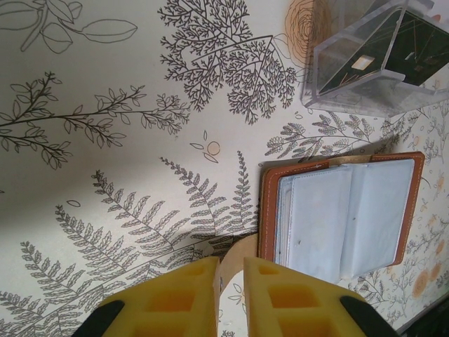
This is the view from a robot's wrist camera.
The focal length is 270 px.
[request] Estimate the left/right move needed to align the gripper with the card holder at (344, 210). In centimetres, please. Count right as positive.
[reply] 8.3
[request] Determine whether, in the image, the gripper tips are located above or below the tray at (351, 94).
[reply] below
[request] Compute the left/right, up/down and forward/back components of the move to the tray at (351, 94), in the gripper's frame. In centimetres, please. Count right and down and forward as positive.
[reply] (7.1, -4.2, 9.3)
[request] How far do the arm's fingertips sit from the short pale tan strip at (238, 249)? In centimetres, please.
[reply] 6.9
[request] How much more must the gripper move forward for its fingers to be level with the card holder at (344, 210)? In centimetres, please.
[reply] 9.4
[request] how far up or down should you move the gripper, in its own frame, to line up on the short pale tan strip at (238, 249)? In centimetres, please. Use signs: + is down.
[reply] 4.1
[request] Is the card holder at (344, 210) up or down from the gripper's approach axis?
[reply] down
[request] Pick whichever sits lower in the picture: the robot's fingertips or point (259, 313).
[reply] point (259, 313)
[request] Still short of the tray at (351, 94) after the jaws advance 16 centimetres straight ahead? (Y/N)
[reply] N
